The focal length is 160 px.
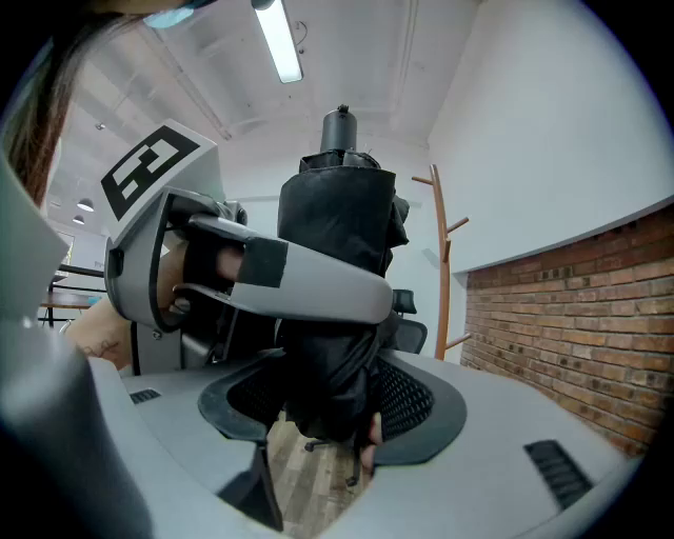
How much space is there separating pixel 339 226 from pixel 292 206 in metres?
0.033

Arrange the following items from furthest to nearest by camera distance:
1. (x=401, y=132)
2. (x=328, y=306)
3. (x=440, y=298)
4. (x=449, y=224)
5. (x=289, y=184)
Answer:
1. (x=401, y=132)
2. (x=449, y=224)
3. (x=440, y=298)
4. (x=289, y=184)
5. (x=328, y=306)

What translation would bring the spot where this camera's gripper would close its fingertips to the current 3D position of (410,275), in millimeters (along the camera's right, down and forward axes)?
(633, 9, 1189)

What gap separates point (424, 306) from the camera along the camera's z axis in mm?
1238

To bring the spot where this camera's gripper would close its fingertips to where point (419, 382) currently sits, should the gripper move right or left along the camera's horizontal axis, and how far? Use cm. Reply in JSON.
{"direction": "right", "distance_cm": 4.3}

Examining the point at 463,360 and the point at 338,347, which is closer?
the point at 338,347

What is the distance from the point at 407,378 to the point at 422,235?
4.962ft

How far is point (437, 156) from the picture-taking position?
50.33 inches

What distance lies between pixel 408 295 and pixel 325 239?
1091 millimetres

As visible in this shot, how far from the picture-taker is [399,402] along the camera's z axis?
0.066 m

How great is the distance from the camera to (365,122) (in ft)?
4.927

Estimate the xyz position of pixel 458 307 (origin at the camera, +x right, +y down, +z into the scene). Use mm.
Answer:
(979, 322, 1083)

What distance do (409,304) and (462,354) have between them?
0.683 meters

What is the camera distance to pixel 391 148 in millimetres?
1446

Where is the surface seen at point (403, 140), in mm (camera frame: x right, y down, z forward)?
(754, -1449, 1440)

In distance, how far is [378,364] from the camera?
0.088 meters

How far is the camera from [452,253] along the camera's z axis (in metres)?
1.145

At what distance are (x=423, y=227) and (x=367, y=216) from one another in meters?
1.513

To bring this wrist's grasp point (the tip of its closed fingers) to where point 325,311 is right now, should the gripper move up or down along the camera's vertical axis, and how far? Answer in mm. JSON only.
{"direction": "up", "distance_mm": 34}

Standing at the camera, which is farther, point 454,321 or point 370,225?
point 454,321

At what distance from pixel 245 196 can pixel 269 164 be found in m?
0.448

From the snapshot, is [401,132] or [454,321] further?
[401,132]

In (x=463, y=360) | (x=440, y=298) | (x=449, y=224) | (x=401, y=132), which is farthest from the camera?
(x=401, y=132)

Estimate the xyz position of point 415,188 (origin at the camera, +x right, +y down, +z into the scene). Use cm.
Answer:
(77.4, -78.6, 138.9)

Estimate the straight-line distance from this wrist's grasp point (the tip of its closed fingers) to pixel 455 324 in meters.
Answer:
1.410

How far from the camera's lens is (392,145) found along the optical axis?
1448 mm

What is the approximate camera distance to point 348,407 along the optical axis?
3.19 inches
